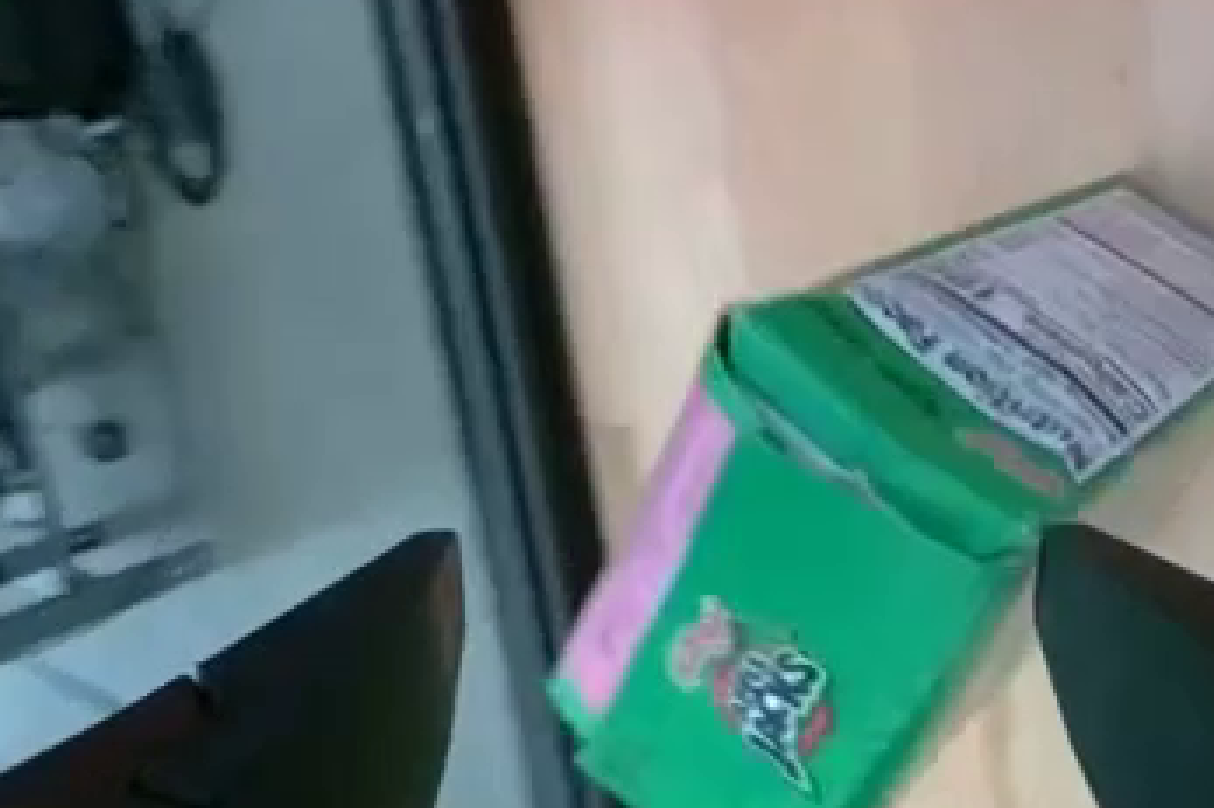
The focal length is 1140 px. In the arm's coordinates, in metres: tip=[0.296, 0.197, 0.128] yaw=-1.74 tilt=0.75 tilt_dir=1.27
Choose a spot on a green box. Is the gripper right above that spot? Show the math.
Green box: at (893, 550)
Going straight down, the gripper lands at: (778, 548)
Error right in the picture ≈ 0.012 m
Error up in the picture ≈ 0.003 m
Picture right, in the arm's axes = (cos(yaw), sin(yaw)) = (cos(-1.74), sin(-1.74)) = (-0.168, -0.986)
Picture up, in the arm's axes = (-sin(yaw), cos(yaw)) = (0.986, -0.168)
Move = error right × picture right + error up × picture up = 0.012 × (-0.168, -0.986) + 0.003 × (0.986, -0.168) = (0.001, -0.012) m
Goal = tip + move = (0.296, 0.197) + (0.001, -0.012) = (0.297, 0.185) m
Length of the move = √(0.001² + (-0.012)²) = 0.012 m
Lined up (within 0.02 m)? 0.012 < 0.02, so yes
